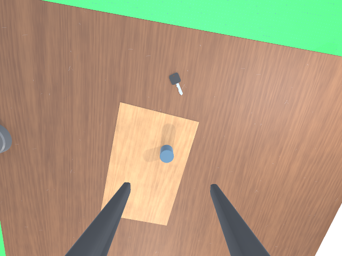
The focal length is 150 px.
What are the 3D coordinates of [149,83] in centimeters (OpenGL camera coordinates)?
(-5.8, 11.9, -40.2)

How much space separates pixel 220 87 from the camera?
0.41 metres

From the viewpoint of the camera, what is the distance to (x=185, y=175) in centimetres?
47.7

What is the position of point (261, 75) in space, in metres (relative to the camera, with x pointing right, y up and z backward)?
(0.244, 0.144, -0.408)

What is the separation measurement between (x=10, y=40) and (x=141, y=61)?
1.031ft

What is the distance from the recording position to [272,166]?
1.580 ft

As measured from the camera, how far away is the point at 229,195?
0.50 m

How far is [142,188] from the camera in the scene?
48.1cm

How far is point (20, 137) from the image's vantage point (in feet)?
1.40

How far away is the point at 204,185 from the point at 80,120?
423 mm

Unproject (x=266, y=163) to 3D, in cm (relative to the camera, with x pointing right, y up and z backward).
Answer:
(30.5, -11.3, -47.8)

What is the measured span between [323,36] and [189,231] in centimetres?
156.0

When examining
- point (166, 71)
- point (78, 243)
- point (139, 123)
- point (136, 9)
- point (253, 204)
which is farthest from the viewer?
point (136, 9)

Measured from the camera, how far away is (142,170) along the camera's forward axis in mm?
465

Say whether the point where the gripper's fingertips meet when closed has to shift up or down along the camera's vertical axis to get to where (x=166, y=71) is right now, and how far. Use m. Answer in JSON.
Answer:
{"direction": "up", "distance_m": 0.199}

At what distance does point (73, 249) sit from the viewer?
0.220 ft

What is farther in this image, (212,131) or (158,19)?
(158,19)

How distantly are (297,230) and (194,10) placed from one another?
1297mm

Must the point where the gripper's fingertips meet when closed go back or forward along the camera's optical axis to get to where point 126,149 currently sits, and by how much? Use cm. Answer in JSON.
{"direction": "forward", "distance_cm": 31.9}

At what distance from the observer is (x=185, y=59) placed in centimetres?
39.0

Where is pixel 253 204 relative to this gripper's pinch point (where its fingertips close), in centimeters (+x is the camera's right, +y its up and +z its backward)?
(28.6, -21.3, -39.0)

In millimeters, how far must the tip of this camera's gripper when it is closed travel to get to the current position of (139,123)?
319

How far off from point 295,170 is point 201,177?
1.009ft

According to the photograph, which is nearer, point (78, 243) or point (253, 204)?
point (78, 243)

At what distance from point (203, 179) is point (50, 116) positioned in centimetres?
48.2

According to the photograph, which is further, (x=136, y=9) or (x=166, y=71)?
(x=136, y=9)

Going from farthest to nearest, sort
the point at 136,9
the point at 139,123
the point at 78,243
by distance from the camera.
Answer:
the point at 136,9, the point at 139,123, the point at 78,243
